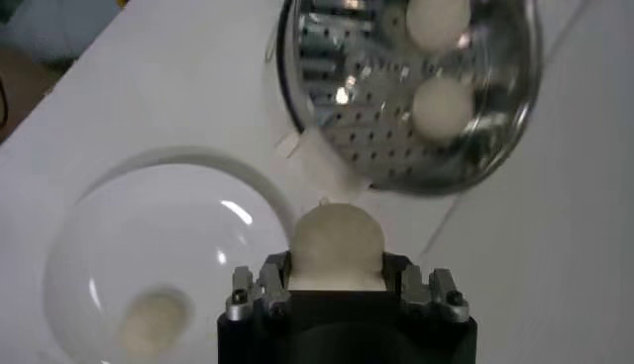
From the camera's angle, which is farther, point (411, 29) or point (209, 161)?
point (209, 161)

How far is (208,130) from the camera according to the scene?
46.2 centimetres

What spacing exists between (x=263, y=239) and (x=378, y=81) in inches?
10.93

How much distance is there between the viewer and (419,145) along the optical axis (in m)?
0.41

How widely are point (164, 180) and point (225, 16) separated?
245 millimetres

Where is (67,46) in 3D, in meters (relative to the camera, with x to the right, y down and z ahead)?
(-0.646, -0.349, 0.821)

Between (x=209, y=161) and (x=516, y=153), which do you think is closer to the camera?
(x=209, y=161)

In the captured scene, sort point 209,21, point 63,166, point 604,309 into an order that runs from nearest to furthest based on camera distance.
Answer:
point 604,309 < point 63,166 < point 209,21

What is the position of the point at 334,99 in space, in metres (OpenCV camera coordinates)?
(0.015, -0.094, 0.364)

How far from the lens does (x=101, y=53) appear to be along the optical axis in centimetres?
41.2

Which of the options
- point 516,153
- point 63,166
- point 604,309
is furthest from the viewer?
point 516,153

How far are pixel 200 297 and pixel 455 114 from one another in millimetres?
426

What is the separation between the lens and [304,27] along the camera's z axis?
345mm

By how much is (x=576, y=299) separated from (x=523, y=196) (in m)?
0.19

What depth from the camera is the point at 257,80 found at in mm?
477

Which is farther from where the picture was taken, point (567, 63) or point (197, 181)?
point (567, 63)

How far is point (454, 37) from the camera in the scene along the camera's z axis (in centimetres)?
37.1

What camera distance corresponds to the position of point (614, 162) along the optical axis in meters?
0.44

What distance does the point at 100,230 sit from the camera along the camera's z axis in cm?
41.8

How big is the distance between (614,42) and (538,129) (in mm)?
200

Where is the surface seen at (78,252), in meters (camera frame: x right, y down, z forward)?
(-0.307, 0.088, 0.408)

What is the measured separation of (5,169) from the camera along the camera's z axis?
0.39 metres

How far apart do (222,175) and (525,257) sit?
0.43m
